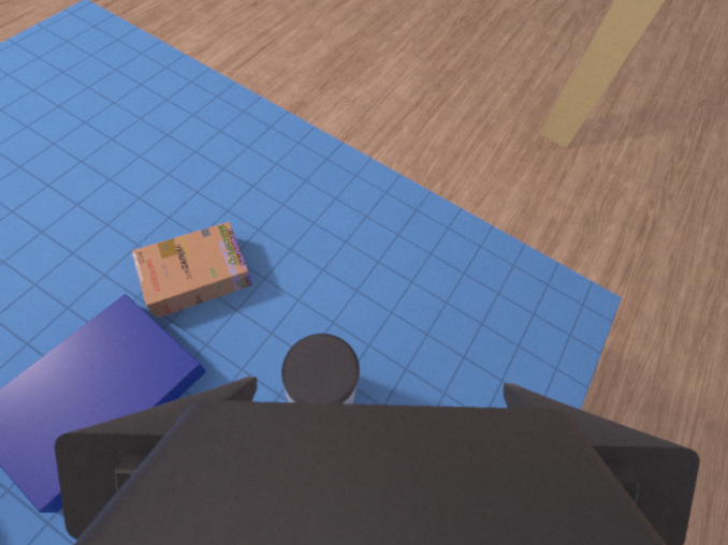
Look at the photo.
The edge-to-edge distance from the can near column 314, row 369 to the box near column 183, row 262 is 13.0 cm.
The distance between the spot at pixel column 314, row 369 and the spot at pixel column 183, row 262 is 23.1 cm.
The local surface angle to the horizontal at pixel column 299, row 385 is 0°.
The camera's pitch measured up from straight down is 28°.
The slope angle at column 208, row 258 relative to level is 0°.
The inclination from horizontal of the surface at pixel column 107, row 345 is 0°.
